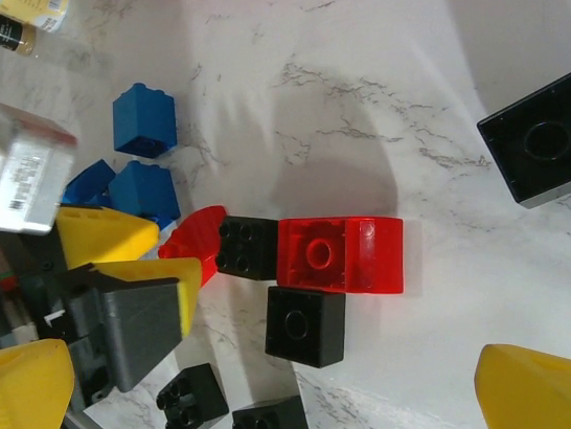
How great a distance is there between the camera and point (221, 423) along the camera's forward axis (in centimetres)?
24.0

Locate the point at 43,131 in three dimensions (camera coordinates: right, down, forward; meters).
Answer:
(-0.088, -0.030, 0.145)

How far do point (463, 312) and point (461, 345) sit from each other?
1.3 centimetres

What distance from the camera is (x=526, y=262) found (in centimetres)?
15.2

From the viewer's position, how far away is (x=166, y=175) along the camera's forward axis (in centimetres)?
28.7

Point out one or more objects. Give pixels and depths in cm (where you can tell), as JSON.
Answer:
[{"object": "clear red lego", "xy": [340, 254]}, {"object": "black lego", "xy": [248, 247], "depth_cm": 21.1}]

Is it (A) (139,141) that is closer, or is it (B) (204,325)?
(B) (204,325)

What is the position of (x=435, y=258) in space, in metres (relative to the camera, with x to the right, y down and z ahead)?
(0.062, 0.018, 0.172)

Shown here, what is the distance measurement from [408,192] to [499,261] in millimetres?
46

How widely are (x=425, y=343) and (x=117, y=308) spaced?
0.128 metres

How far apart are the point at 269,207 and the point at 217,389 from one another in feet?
0.362

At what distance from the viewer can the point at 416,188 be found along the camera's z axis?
180 millimetres

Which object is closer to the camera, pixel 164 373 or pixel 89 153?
pixel 164 373

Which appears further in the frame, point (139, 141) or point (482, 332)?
point (139, 141)

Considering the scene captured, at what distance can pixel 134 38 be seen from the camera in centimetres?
34.3

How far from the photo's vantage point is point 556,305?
14.5 cm

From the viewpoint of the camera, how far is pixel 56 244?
8.31 inches

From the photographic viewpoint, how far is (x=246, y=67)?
25.3cm
